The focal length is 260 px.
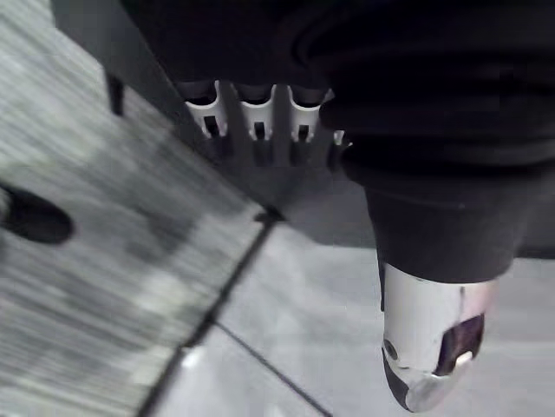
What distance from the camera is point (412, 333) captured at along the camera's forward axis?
0.301 ft

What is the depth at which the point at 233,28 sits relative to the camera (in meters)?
0.065

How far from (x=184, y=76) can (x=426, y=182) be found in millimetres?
82

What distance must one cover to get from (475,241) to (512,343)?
0.315m

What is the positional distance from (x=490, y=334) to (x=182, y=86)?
0.379 metres

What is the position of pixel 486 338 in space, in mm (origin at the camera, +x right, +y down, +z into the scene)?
(225, 136, 294)

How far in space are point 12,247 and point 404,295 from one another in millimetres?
624

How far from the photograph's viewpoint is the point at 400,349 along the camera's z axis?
99mm

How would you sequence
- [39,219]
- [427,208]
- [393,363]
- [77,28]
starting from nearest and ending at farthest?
[427,208]
[393,363]
[77,28]
[39,219]

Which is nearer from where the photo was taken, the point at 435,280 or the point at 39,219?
the point at 435,280

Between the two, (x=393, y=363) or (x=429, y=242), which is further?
(x=393, y=363)

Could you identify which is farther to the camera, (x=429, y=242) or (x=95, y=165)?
(x=95, y=165)

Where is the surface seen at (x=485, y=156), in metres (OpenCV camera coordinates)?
(0.041, -0.012, 0.054)

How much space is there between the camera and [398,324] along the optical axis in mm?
94

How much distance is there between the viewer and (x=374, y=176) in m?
0.069

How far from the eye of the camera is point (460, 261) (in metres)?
0.071

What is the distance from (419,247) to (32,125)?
0.649 m

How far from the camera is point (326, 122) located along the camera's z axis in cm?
7.5

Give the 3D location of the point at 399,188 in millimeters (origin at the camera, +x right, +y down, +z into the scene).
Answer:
(29, -7, 65)

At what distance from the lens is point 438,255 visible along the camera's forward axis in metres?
0.072

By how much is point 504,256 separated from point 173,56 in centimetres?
10.9

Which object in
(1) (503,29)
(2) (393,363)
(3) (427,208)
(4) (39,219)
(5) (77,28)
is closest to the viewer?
(1) (503,29)

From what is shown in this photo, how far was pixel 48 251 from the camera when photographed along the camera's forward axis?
0.478m
